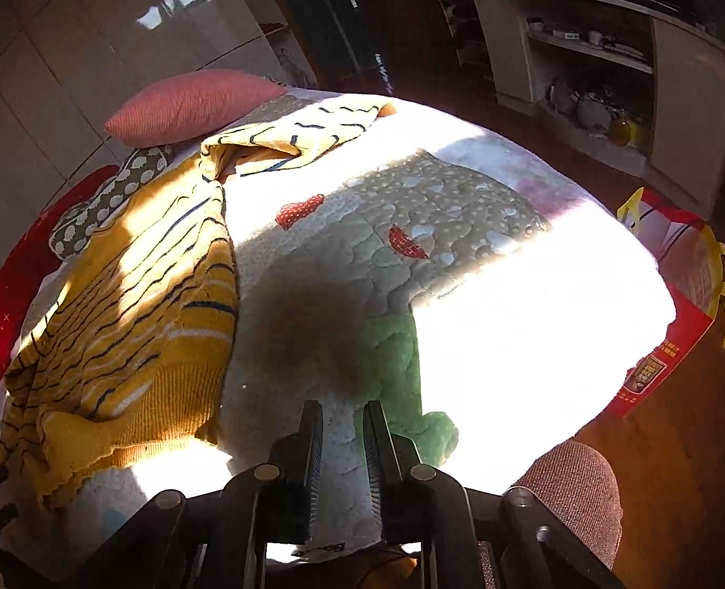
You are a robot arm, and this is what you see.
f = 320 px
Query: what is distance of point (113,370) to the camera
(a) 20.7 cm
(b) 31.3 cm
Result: (a) 20.7 cm
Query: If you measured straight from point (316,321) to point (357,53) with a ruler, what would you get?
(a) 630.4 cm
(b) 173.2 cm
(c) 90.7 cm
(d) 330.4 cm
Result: (d) 330.4 cm
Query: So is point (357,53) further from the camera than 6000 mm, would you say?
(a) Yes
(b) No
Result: (b) No
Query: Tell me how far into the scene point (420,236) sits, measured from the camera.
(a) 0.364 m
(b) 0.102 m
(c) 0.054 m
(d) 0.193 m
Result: (d) 0.193 m
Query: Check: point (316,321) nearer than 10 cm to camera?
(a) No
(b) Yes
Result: (a) No
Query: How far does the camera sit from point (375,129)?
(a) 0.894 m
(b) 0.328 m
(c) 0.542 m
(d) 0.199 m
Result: (b) 0.328 m
